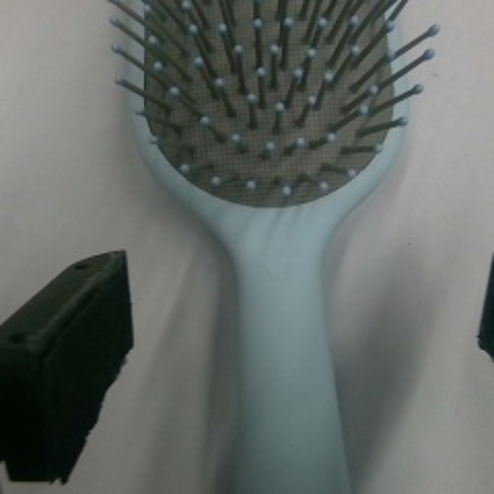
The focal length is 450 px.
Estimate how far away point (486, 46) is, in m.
0.14
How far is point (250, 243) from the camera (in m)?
0.11
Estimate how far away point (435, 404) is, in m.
0.12
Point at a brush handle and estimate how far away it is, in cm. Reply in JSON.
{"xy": [293, 457], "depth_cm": 9.7}
